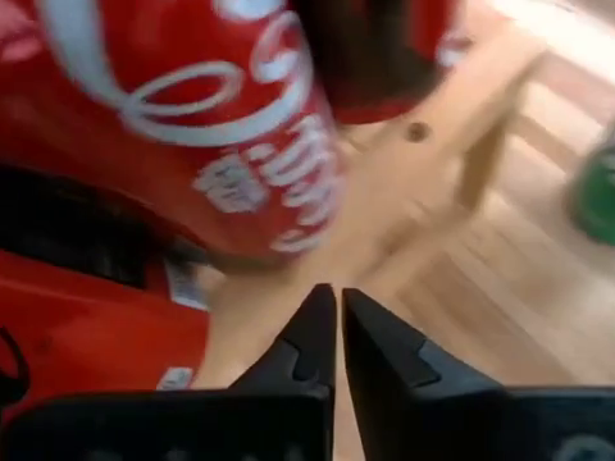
Distance, pixel (432, 41) to pixel (363, 169)?
A) 3 centimeters
B) 8 centimeters
C) 5 centimeters
C) 5 centimeters

For this image, is the camera closer to pixel (605, 327) or not, when compared with pixel (432, 41)?
A) No
B) Yes
A) No

Which has the larger distance to the camera, pixel (363, 169) or pixel (532, 334)?
A) pixel (363, 169)
B) pixel (532, 334)
B) pixel (532, 334)

What depth does the camera see pixel (374, 140) at?
A) 3 centimeters
B) 5 centimeters
C) 9 centimeters
D) 15 centimeters
D) 15 centimeters

If I'm looking through this camera, how far away is pixel (383, 214)?
A) 14 centimeters
B) 8 centimeters
A) 14 centimeters

Give me the depth of pixel (360, 222).
A) 28 centimeters
B) 14 centimeters
B) 14 centimeters

